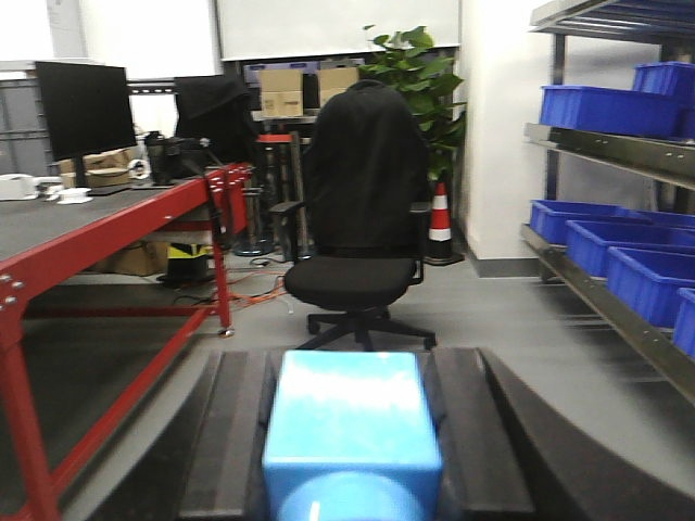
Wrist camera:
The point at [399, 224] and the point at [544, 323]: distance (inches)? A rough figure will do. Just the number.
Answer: 32
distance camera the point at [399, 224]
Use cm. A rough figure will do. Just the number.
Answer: 227
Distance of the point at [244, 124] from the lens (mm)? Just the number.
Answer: 2582
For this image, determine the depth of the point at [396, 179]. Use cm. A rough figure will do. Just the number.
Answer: 228
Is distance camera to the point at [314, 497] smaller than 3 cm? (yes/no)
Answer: no
